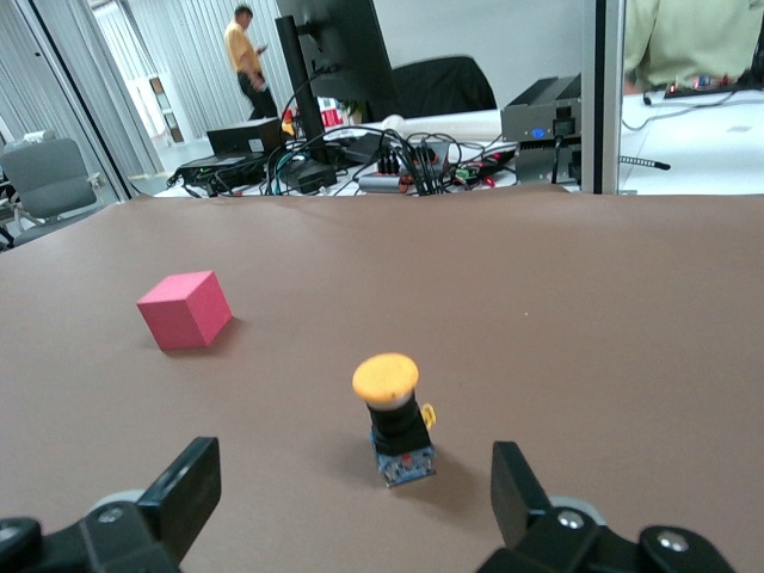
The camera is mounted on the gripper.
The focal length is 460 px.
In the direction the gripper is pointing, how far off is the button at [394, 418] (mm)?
About 98 mm.
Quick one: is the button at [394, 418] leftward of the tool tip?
No.
